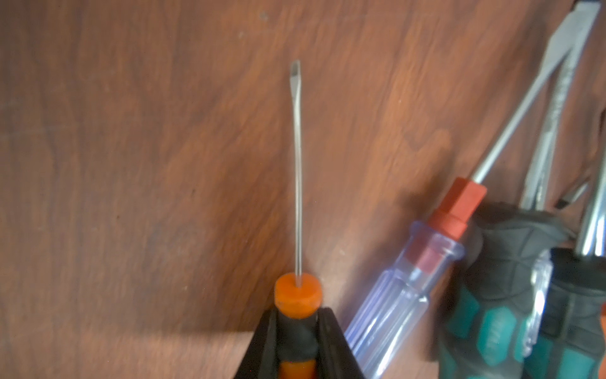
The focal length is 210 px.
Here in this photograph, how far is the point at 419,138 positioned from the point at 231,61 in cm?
7.8

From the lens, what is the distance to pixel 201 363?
0.328ft

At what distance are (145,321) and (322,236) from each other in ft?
0.270

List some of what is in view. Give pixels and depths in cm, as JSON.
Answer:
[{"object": "thin flat-blade screwdriver", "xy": [298, 290], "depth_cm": 7.8}]

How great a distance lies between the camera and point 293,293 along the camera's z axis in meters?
0.077

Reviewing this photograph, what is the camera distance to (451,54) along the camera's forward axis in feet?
0.271

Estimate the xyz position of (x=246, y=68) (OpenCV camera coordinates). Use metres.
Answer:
(-0.018, -0.040, 0.072)

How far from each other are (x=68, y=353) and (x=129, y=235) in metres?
0.058

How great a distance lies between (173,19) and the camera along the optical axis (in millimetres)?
66

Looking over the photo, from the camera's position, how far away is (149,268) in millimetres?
84

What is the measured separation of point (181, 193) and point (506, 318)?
140mm

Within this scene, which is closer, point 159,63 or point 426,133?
point 159,63

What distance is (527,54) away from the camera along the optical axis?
0.286 ft

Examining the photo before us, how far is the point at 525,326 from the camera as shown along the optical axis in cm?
8.9

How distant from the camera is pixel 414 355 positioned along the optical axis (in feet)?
0.402

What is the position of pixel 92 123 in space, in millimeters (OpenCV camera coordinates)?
(-67, -21, 69)
